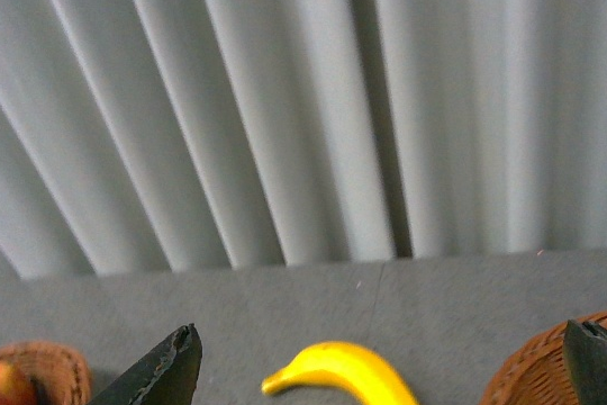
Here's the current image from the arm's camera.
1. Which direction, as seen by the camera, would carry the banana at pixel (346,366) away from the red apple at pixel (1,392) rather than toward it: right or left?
Right
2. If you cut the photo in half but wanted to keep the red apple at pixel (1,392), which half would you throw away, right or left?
Right
